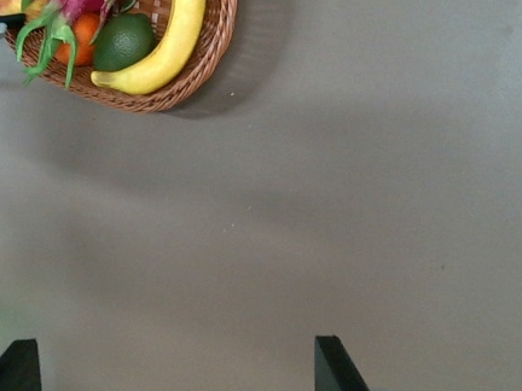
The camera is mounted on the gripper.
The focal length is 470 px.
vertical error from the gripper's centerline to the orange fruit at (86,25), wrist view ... up by 18.5 centimetres
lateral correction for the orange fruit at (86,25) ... left
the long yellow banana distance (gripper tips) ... 38.4 centimetres
